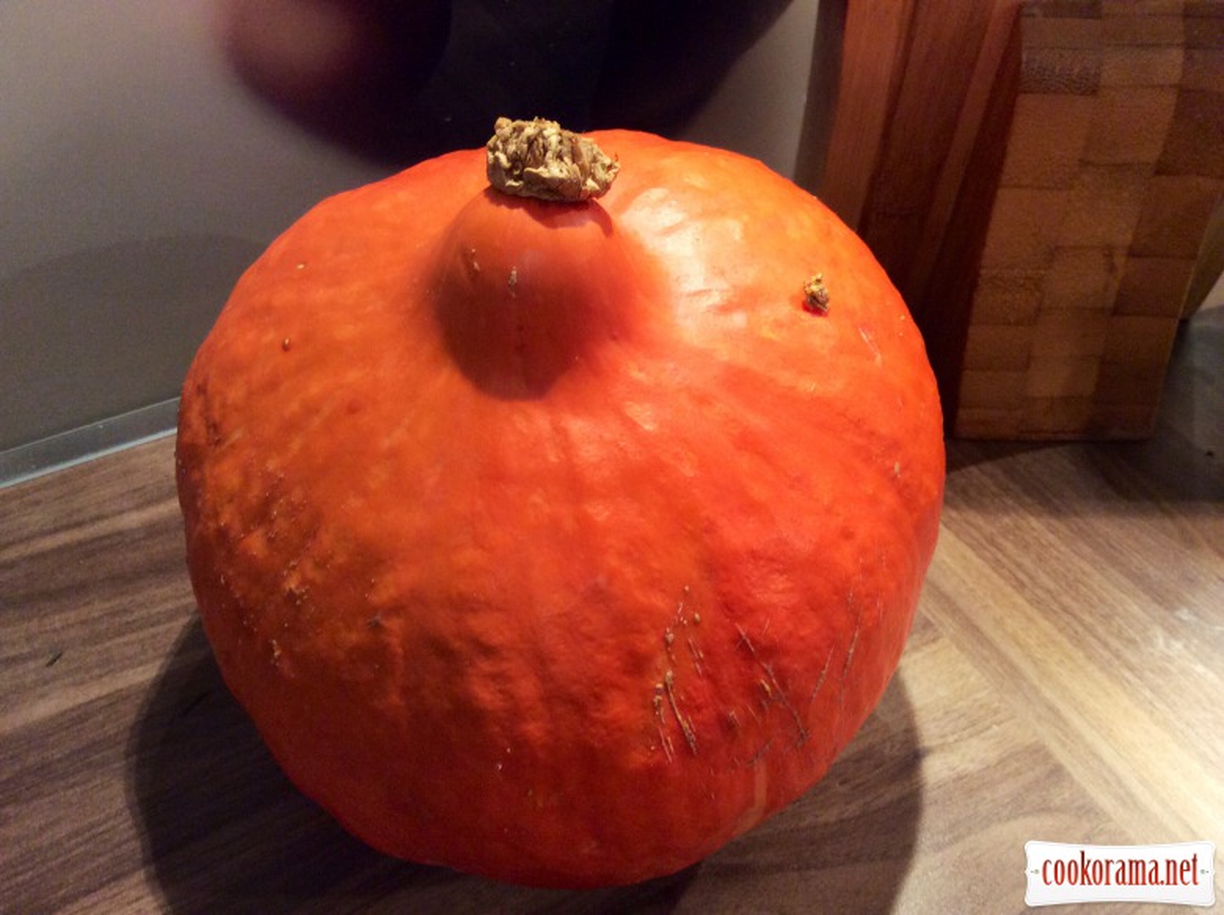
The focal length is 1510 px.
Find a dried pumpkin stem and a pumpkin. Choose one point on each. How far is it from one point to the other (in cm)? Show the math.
Dried pumpkin stem: pixel (546, 162), depth: about 35.7 cm
Pumpkin: pixel (561, 504), depth: about 36.3 cm
Difference across the image: about 8.1 cm
Depth difference = 36.3 - 35.7 = 0.6 cm
Total distance = sqrt(difference across the image^2 + depth difference^2) = sqrt(8.1^2 + 0.6^2) = 8.1 cm
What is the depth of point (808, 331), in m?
0.392
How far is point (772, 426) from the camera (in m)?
0.379
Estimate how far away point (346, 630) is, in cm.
36.6
